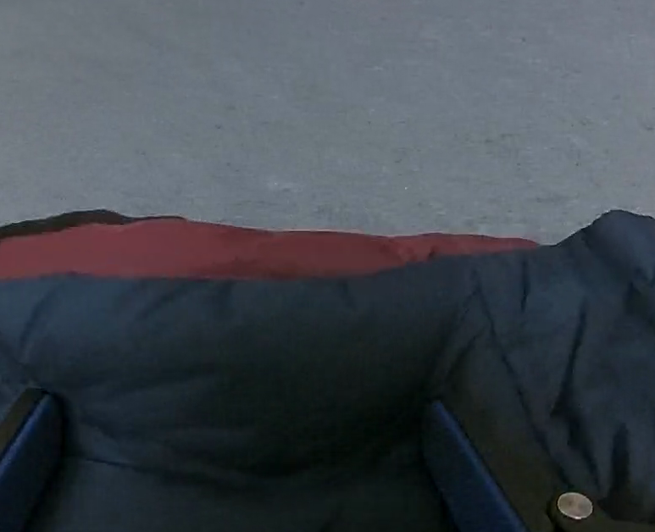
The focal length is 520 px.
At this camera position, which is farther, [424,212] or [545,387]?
[424,212]

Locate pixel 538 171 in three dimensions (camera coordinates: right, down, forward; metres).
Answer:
(0.082, -0.035, 0.187)

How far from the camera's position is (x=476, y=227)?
0.171 m

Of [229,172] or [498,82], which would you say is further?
[498,82]

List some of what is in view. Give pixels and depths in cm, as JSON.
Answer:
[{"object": "navy puffer jacket", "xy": [272, 362], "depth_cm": 10.8}, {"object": "grey bed", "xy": [314, 65], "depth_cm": 22.4}]

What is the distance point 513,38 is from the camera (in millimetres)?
238

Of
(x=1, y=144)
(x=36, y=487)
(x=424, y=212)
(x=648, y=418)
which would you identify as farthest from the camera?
(x=1, y=144)

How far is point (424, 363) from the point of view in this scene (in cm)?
11.6

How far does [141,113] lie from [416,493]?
0.185 meters

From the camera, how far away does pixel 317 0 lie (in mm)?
259

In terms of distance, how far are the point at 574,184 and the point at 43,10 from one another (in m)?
0.327

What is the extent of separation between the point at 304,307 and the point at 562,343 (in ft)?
0.224

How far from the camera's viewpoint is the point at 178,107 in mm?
210

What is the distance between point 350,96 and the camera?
211 mm

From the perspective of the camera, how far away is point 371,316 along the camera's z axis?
0.116 meters

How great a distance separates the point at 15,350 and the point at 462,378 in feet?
0.346

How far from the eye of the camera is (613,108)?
20.9cm

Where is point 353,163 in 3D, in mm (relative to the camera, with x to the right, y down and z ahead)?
(10, -37, 189)
